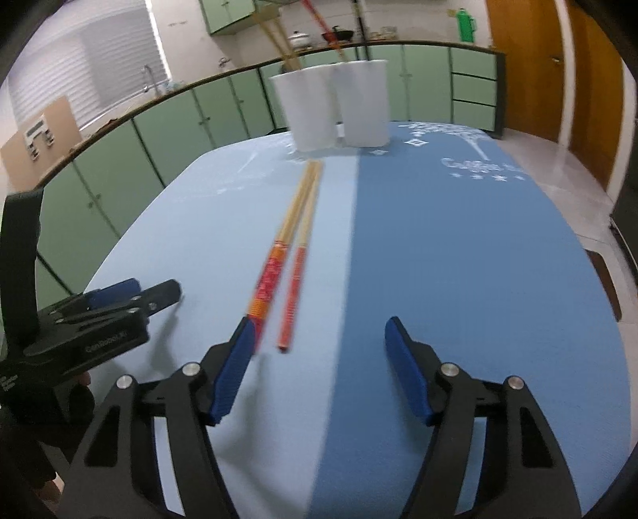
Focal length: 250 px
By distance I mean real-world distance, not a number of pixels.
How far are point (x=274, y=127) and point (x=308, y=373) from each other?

Approximately 256.7 cm.

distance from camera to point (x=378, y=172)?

Approximately 25.3 cm.

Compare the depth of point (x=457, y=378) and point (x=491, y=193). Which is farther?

Point (x=491, y=193).

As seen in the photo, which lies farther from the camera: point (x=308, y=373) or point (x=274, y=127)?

Point (x=274, y=127).

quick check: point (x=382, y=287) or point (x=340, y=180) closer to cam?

Point (x=382, y=287).

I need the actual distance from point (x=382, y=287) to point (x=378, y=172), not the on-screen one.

Approximately 15.5 cm.

